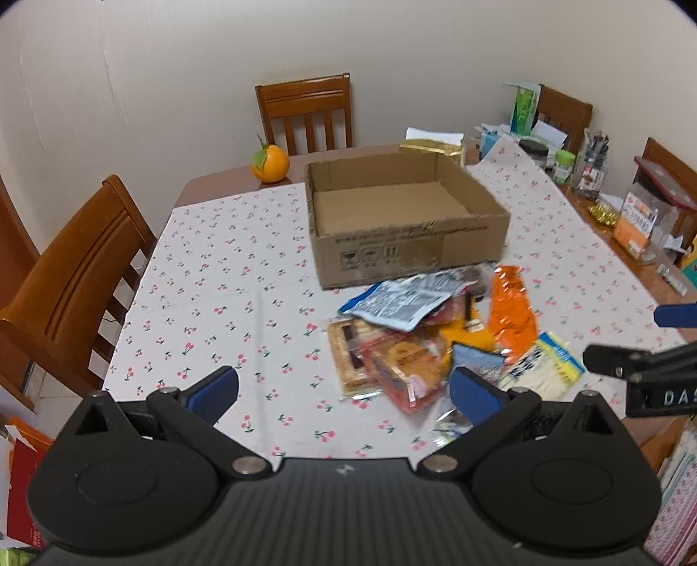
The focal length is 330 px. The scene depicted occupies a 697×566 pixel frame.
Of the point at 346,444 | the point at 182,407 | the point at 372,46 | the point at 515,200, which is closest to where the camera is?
the point at 182,407

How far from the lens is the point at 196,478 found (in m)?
0.051

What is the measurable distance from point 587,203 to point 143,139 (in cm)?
162.7

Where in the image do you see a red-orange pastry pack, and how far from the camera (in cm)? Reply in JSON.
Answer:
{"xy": [405, 362], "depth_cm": 27.2}

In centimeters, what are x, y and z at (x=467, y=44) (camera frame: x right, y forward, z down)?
(55.5, 107.6, -112.7)

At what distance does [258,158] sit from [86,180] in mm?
1293

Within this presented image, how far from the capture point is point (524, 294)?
33.3 centimetres

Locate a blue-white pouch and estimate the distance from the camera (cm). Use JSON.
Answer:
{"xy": [397, 301], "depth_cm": 33.5}

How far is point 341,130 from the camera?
126.9cm

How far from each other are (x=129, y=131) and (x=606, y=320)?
1699mm

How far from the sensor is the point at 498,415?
7.7 centimetres

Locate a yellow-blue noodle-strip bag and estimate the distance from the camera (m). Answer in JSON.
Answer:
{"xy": [540, 366], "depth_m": 0.278}

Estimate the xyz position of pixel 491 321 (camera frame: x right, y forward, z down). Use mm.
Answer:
(159, 327, 31)

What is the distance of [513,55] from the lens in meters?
1.108

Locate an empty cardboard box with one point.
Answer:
(405, 222)

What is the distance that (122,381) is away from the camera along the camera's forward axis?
0.310 m

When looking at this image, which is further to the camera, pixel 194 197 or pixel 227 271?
pixel 194 197

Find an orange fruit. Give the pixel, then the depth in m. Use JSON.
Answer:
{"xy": [270, 163], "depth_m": 0.601}

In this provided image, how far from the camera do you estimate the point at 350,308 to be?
0.371m

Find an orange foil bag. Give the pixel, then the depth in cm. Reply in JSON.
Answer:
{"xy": [510, 314], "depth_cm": 32.4}

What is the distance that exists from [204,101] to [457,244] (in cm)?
126.8

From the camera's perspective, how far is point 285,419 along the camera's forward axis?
0.279m

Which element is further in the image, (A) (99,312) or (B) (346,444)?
(A) (99,312)
